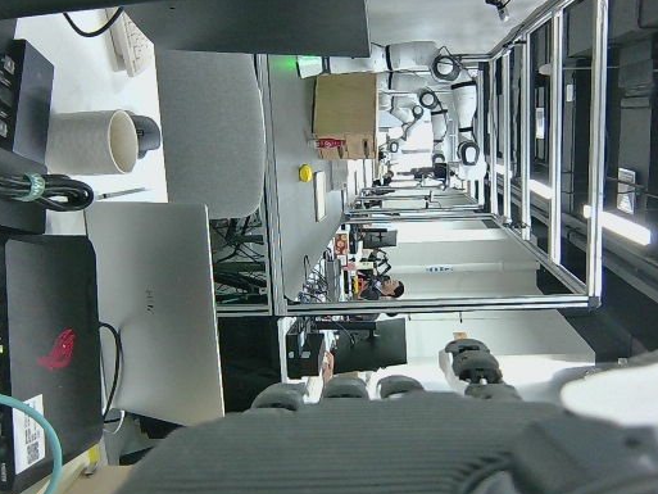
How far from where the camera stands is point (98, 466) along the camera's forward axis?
0.849 meters

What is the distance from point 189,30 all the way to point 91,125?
0.607 ft

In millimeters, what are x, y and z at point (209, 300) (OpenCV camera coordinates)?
(-171, 77, 866)

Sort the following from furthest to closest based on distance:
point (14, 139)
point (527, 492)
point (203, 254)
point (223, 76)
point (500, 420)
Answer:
1. point (223, 76)
2. point (203, 254)
3. point (14, 139)
4. point (500, 420)
5. point (527, 492)

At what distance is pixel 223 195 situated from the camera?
127.7cm

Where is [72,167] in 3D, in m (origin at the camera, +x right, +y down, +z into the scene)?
(-0.331, -0.103, 0.789)

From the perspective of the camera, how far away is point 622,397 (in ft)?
0.615

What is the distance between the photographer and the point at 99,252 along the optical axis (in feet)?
2.907

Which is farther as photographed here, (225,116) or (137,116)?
(225,116)

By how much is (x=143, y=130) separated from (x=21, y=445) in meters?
0.473

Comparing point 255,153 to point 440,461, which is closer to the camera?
point 440,461

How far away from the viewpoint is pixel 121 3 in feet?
2.041

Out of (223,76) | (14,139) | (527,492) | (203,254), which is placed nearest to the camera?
(527,492)

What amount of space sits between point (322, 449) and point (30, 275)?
2.260 ft

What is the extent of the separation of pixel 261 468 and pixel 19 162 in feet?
2.274

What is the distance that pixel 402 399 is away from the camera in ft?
0.376

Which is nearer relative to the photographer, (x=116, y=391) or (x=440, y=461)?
(x=440, y=461)

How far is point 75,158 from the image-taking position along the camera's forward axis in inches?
30.85

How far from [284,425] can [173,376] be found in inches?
33.06

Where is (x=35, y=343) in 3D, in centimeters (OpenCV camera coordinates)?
(-33.7, 11.1, 70.2)

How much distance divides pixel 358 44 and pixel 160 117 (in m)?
0.583

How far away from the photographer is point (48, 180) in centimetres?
69.8

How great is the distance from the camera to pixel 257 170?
126.2 cm
